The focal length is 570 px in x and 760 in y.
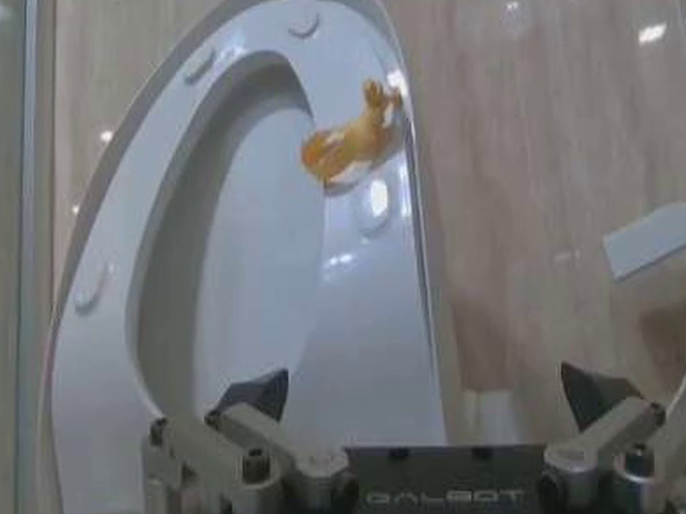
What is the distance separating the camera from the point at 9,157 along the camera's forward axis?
3.538ft

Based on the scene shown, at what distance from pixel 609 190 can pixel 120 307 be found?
0.540m

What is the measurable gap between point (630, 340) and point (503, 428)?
0.179m

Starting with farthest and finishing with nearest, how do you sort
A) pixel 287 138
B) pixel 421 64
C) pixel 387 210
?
1. pixel 421 64
2. pixel 287 138
3. pixel 387 210

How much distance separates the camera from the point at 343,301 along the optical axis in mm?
445

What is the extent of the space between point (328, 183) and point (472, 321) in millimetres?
341

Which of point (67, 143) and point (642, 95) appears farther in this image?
point (67, 143)

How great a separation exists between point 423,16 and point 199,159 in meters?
0.367

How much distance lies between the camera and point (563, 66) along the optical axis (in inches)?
26.73

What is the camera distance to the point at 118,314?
1.777 ft

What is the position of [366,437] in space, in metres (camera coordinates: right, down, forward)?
(0.018, 0.098, 0.425)

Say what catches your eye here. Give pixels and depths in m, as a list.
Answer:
- lid (101, 238): 0.596 m

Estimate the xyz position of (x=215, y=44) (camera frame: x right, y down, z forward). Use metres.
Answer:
(-0.141, -0.178, 0.645)

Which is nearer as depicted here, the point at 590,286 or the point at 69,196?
the point at 590,286

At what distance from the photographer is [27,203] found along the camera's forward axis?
1042mm

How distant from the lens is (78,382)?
0.545 metres

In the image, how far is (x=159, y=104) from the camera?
2.138ft

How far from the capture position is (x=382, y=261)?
0.437 m
